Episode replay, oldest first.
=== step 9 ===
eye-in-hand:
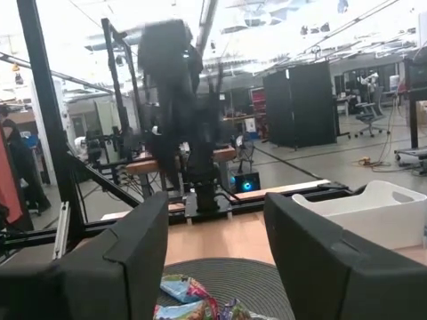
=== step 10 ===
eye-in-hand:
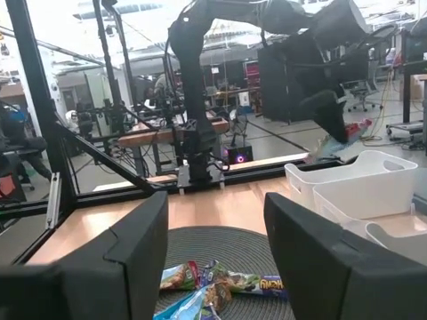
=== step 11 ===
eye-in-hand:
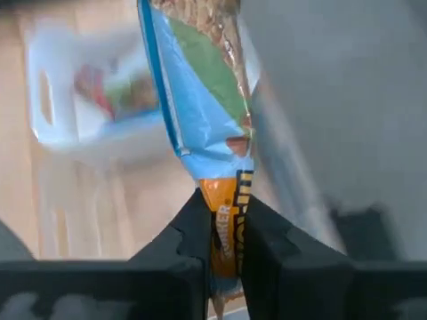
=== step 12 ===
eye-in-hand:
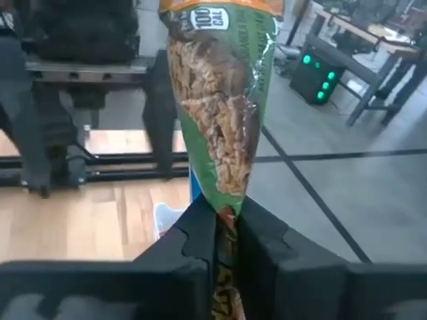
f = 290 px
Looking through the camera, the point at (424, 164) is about 3.0 meters away.
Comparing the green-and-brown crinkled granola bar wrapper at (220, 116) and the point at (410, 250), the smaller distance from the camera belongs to the green-and-brown crinkled granola bar wrapper at (220, 116).
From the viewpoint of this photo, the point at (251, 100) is 0.1 meters away.
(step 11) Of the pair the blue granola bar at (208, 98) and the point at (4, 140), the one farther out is the point at (4, 140).
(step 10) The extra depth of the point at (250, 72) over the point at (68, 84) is 1.1 meters.
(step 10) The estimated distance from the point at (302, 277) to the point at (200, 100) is 0.7 meters.
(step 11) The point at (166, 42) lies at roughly 0.1 meters from the camera.
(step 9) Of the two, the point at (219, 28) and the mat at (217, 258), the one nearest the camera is the mat at (217, 258).
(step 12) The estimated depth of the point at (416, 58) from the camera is 2.9 meters.
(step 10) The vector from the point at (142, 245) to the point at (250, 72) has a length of 5.5 meters.
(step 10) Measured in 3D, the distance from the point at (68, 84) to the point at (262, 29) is 4.4 meters.
